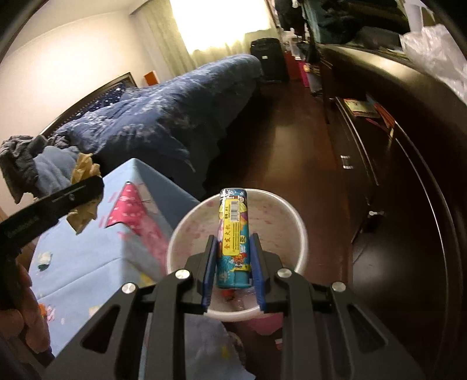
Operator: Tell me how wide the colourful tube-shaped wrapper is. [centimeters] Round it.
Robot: About 2 cm
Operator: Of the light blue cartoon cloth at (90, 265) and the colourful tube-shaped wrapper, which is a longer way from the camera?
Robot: The light blue cartoon cloth
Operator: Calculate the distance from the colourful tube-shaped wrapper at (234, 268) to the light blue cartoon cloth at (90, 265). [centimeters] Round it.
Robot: About 24 cm
